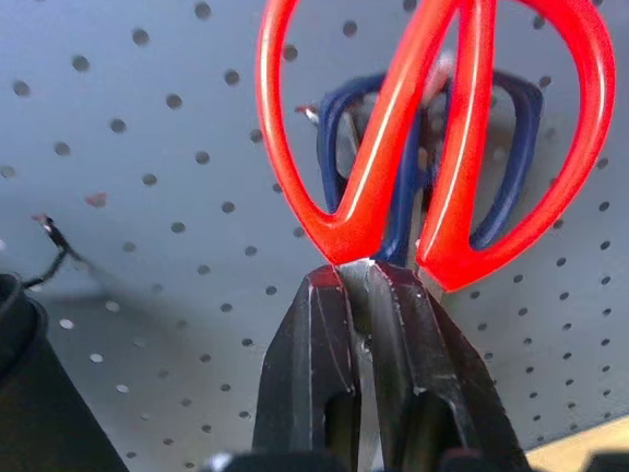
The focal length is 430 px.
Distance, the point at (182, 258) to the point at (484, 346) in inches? 6.9 in
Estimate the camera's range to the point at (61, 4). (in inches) 5.9 in
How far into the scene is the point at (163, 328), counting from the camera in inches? 8.7 in
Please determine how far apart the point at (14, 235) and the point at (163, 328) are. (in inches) 3.1 in
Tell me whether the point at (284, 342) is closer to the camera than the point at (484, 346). yes
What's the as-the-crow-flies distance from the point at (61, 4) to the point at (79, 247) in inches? 3.9 in
